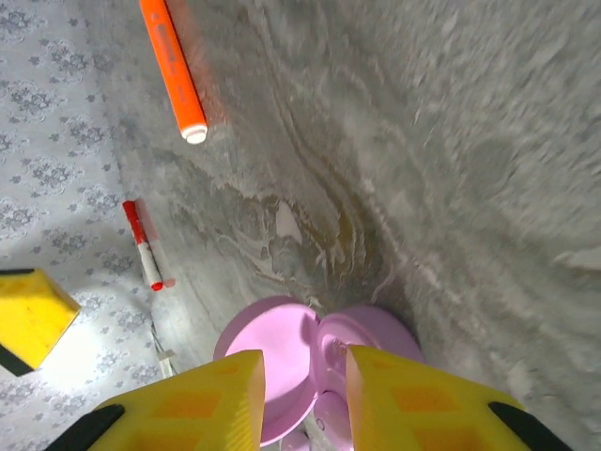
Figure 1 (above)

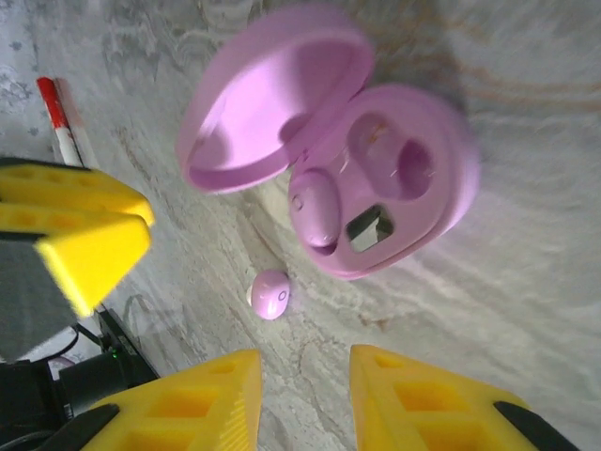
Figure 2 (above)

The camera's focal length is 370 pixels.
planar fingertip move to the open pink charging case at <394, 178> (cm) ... 2.1 to the right, 4.5 up
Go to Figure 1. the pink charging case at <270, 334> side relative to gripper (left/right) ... left
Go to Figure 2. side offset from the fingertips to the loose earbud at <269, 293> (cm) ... 1.4 to the left
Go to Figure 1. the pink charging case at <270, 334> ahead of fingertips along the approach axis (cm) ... 2.7
